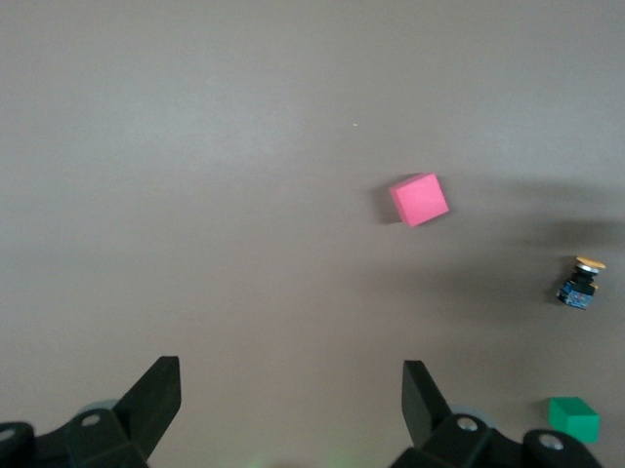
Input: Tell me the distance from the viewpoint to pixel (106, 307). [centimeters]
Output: 65.4 centimeters
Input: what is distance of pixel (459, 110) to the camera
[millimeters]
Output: 574 millimeters
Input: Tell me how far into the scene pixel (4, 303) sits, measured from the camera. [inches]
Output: 25.9 inches
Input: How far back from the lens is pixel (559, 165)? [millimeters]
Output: 583 millimeters
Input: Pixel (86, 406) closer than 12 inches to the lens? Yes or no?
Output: no
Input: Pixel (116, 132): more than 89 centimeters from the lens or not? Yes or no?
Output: no
